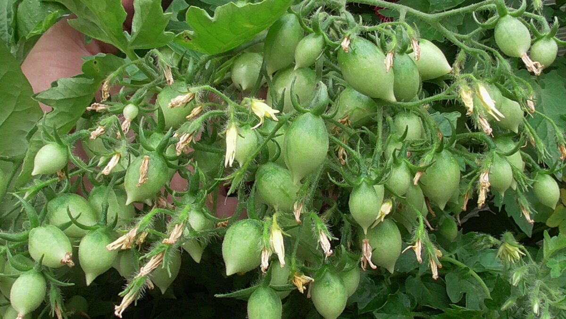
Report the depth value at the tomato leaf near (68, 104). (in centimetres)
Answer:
44.7 centimeters
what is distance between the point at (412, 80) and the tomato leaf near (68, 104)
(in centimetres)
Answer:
19.0 centimeters
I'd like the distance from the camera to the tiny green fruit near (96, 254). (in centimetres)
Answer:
38.0 centimeters
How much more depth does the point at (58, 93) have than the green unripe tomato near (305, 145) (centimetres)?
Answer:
8.4 centimeters
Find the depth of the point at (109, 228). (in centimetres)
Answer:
38.9 centimeters
